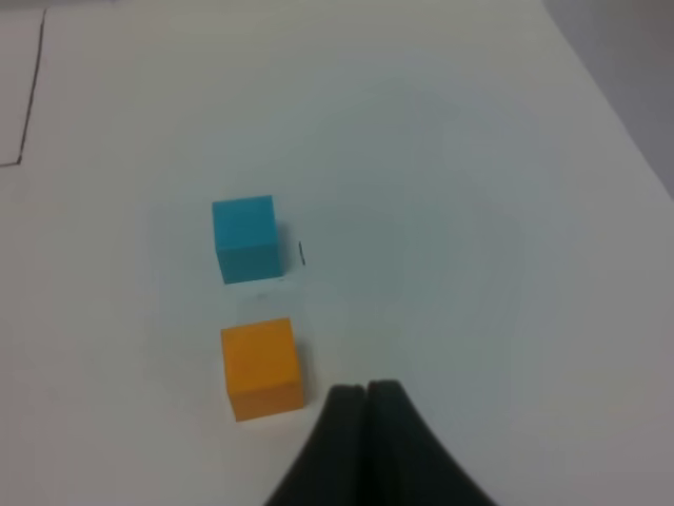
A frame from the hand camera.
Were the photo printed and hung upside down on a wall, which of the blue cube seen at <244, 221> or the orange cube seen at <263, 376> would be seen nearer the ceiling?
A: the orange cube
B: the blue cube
A: the orange cube

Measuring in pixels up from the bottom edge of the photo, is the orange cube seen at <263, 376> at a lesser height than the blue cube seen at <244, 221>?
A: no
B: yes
B: yes

